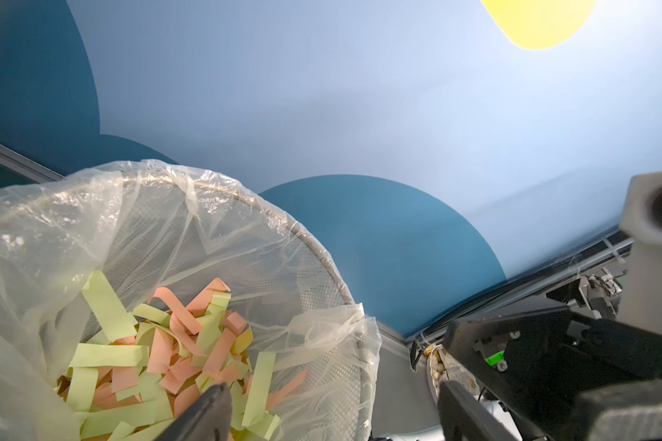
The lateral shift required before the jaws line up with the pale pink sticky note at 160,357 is eighteen centimetres left.
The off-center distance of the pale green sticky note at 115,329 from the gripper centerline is twenty centimetres left.
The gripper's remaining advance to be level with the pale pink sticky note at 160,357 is twelve centimetres.
